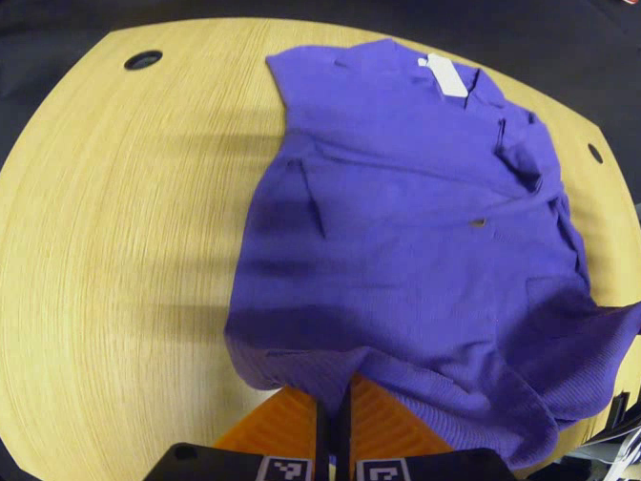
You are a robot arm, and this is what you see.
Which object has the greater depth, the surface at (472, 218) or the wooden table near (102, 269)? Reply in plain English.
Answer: When the surface at (472, 218) and the wooden table near (102, 269) are compared by camera distance, the farther is the surface at (472, 218).
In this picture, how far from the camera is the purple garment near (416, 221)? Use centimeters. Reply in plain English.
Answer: The z-distance from the camera to the purple garment near (416, 221) is 29.2 centimeters.
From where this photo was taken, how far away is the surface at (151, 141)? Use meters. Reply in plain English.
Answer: The distance from the camera to the surface at (151, 141) is 0.290 meters.
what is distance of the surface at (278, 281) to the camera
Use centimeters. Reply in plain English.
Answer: The depth of the surface at (278, 281) is 25.5 centimeters.
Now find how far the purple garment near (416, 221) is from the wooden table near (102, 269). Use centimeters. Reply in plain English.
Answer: A string stretched from the wooden table near (102, 269) to the purple garment near (416, 221) would measure 31.1 centimeters.
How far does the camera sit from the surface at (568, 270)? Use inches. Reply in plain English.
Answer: The surface at (568, 270) is at a depth of 12.1 inches.
